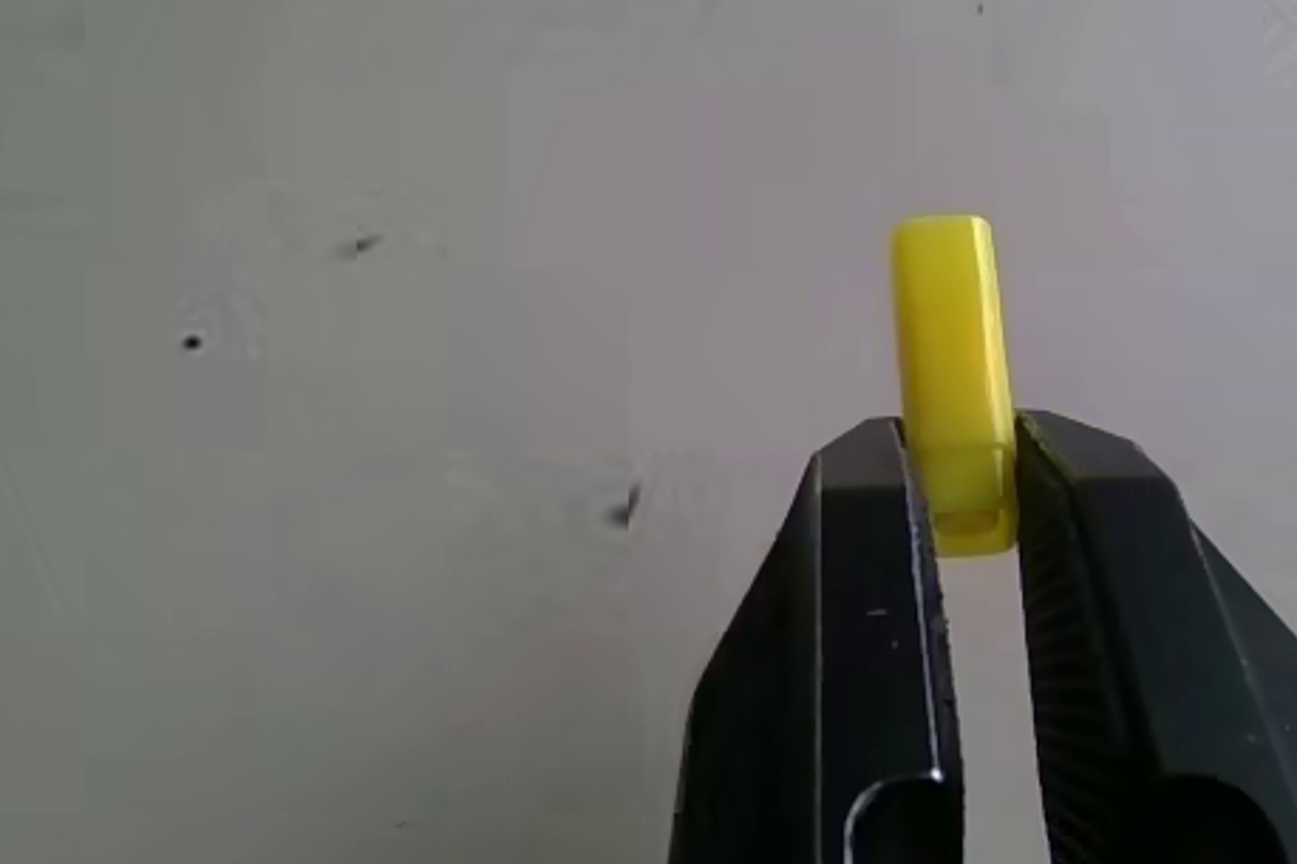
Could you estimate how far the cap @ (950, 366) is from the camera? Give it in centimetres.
around 9.6 centimetres

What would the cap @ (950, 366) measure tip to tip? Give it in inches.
around 1.2 inches

